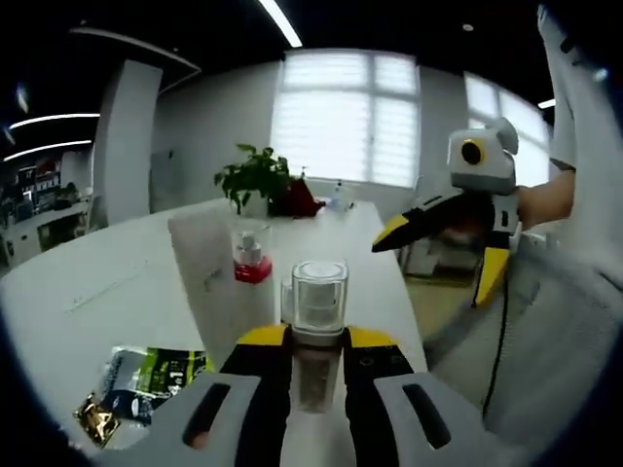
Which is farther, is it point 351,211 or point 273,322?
point 351,211

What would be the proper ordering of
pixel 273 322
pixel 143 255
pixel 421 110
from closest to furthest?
pixel 273 322 → pixel 143 255 → pixel 421 110

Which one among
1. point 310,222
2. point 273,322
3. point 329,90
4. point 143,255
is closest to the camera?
point 273,322

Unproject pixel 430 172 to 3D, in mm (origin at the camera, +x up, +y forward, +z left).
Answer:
(703, 2054, -1337)

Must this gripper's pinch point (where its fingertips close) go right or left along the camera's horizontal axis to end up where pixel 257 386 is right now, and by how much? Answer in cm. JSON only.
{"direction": "left", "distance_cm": 1.7}

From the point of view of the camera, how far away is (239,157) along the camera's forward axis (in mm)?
2467

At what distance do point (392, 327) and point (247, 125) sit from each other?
2783 millimetres

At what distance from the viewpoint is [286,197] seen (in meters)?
0.995

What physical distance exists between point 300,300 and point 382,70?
9.447 feet

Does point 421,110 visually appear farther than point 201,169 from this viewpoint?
No

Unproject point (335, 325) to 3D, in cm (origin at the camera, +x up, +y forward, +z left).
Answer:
(-4.5, 9.4, -1.0)

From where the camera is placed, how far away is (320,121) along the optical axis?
2224mm

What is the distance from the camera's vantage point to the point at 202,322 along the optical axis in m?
0.121

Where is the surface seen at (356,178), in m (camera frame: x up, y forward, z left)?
(0.641, 2.329, -0.483)

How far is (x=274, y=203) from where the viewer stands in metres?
1.021

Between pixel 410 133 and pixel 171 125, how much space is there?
3625mm

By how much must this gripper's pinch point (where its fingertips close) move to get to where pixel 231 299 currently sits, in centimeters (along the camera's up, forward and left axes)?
(-0.2, 2.4, 6.5)

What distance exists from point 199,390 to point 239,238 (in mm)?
132

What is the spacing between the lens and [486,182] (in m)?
0.149

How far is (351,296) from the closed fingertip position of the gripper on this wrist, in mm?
266

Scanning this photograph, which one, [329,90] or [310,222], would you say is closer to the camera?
[310,222]

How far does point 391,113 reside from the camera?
2044 millimetres

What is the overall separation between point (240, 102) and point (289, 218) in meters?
2.351

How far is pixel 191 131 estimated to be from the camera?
2.469 meters

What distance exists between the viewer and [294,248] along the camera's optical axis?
0.592 meters

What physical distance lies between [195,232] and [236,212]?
96.4 cm

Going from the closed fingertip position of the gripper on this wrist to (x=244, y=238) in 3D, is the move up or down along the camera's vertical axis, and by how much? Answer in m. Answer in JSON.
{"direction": "up", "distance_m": 0.046}
